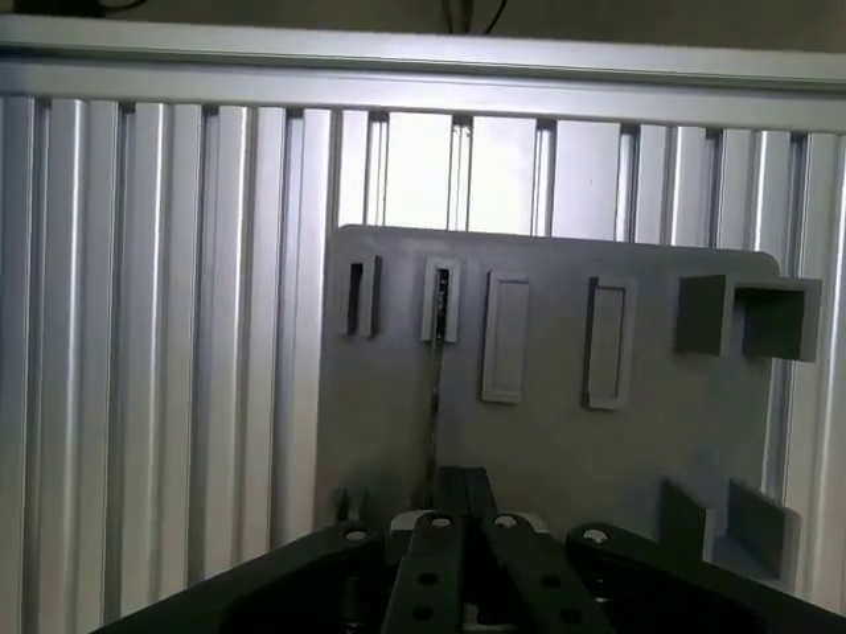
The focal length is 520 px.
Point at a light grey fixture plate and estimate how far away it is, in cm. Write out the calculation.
Location: (571, 396)
Endpoints: (322, 375), (767, 394)
Span in pixels = √((767 − 322)² + (394 − 375)²) = 445 px
True span ≈ 20.8 cm
Depth = focal length × true span / span in pixels = 520 × 20.8 / 445 = 24.3 cm
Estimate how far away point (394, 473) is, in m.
0.242
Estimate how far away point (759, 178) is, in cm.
24.5
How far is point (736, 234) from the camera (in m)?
0.245
